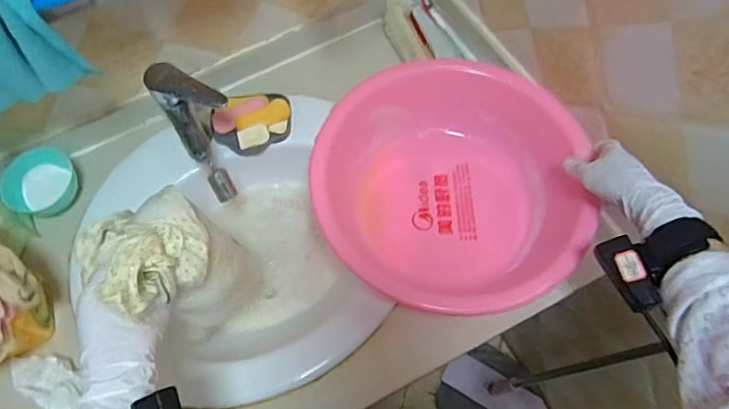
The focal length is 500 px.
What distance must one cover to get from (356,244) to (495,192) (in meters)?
0.232

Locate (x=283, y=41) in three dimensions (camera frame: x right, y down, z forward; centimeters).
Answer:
(-13.0, -26.1, 79.4)

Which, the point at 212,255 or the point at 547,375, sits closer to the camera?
the point at 212,255

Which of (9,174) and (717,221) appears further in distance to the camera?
(9,174)

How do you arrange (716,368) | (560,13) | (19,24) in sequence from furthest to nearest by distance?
(560,13)
(19,24)
(716,368)

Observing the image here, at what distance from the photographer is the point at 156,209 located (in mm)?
498

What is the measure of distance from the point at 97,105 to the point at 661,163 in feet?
2.505

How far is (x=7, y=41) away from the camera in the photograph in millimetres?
467

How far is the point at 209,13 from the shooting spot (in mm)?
691

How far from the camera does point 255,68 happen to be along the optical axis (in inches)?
31.81

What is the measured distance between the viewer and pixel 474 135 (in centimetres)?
73.6

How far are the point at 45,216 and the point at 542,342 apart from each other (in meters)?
1.065

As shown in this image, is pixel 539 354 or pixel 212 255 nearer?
pixel 212 255

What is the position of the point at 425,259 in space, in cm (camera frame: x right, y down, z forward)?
(8.1, 7.4, 67.6)

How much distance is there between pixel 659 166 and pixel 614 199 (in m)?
0.124

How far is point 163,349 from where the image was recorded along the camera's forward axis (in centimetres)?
59.6

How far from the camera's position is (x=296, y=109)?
781mm

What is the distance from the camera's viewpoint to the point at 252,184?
2.672 feet

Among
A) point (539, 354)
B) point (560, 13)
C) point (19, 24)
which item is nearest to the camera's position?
point (19, 24)

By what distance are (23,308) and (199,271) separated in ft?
0.804

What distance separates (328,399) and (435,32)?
59.2 centimetres

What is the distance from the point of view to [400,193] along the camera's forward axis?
0.712 metres

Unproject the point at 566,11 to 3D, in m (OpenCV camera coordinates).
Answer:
(0.245, -0.235, 0.628)
